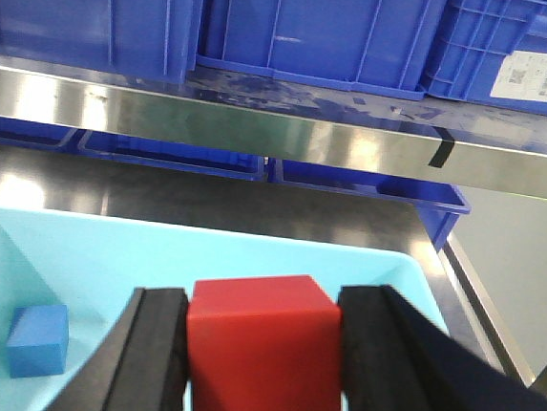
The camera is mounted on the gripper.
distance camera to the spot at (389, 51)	68.1 cm.
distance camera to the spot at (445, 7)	69.0 cm.
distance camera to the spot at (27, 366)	32.3 cm.
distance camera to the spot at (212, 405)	9.9 cm.
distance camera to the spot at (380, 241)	54.5 cm.
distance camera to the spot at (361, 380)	7.8 cm.
